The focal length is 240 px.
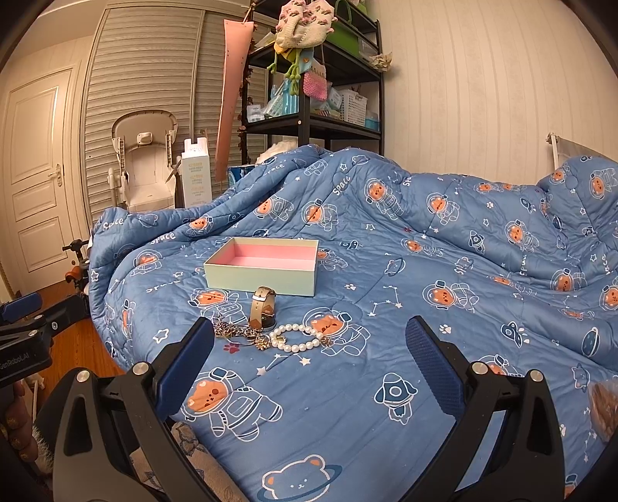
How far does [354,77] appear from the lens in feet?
4.289

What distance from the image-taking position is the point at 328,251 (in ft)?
1.917

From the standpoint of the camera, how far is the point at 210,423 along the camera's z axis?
0.558 ft

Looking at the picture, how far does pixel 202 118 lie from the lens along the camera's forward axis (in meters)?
1.540

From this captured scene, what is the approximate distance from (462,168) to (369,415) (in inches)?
57.34

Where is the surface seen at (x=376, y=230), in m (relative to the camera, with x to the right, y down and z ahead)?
(0.191, -0.052, 0.650)

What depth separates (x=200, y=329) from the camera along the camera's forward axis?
0.095 metres

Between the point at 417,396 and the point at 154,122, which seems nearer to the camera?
the point at 417,396

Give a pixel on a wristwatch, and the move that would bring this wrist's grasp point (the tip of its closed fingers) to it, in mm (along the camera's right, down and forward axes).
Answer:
[263, 305], offset (-61, 38, 174)

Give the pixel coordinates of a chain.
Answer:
(236, 331)

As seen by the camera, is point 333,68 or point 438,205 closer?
point 438,205

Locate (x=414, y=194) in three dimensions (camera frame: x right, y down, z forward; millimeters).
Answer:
(313, -160, 638)

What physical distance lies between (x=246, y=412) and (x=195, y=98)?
2000 millimetres

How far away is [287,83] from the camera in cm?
97.4

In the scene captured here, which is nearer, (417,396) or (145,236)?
(417,396)

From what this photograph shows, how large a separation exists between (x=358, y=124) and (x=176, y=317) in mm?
1380

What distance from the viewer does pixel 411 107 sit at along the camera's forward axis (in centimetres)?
124.5

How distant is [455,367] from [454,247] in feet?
2.009

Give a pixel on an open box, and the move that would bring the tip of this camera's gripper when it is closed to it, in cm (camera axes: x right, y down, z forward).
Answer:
(262, 280), offset (-7.9, 1.7, 26.5)

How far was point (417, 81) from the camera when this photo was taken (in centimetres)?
114.1

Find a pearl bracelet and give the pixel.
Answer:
[296,338]
